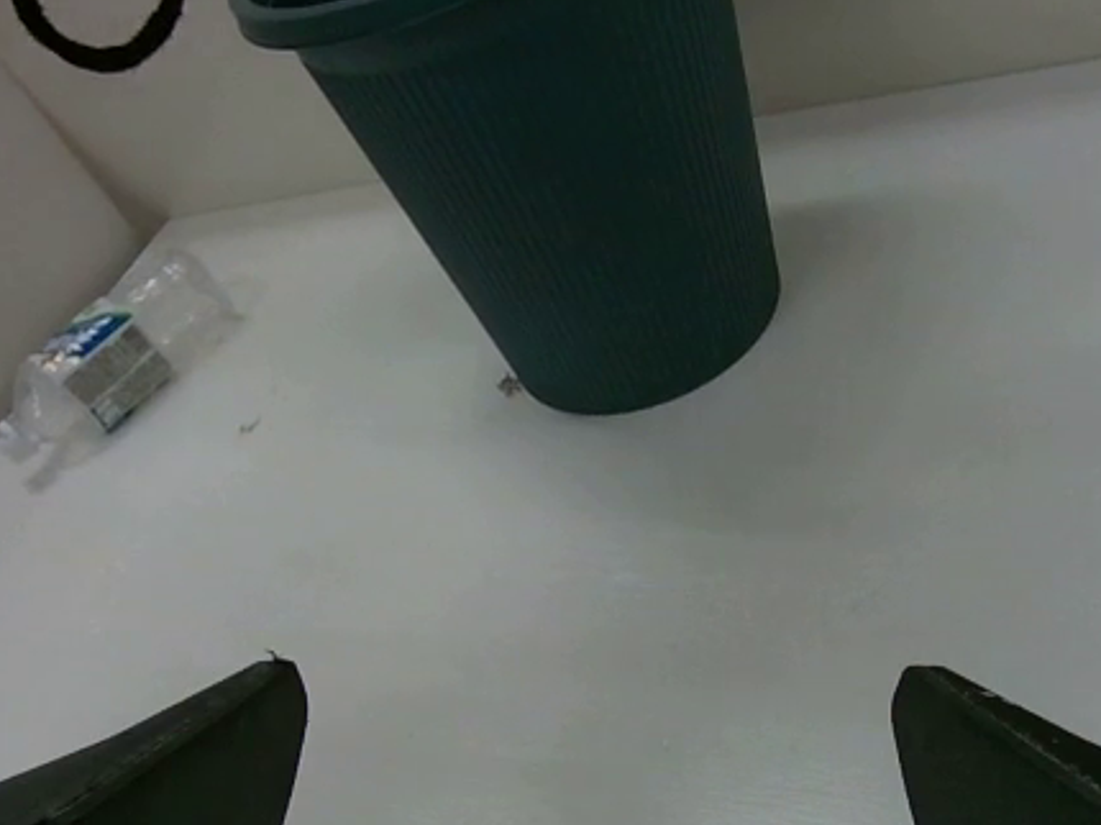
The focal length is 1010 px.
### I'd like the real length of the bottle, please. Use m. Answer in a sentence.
It's 0.209 m long.

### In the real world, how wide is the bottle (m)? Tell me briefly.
0.076 m

